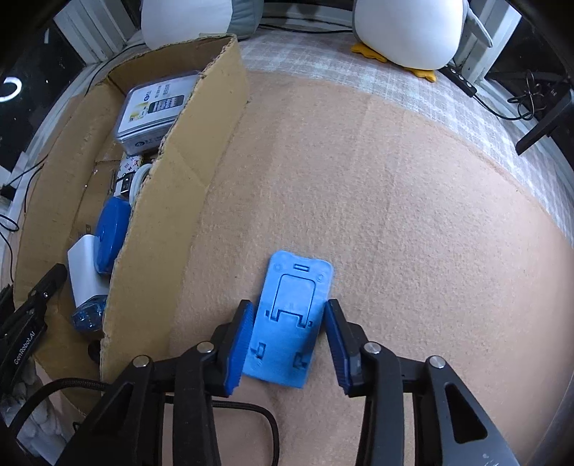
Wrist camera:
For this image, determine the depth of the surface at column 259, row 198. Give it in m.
0.140 m
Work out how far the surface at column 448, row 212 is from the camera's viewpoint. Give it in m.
0.132 m
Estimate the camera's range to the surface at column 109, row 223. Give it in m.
0.102 m
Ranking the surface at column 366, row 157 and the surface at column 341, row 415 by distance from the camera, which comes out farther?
The surface at column 366, row 157
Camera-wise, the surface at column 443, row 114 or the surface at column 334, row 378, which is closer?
The surface at column 334, row 378
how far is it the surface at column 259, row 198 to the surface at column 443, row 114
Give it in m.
0.204 m
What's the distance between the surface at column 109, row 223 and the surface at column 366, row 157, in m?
0.176 m
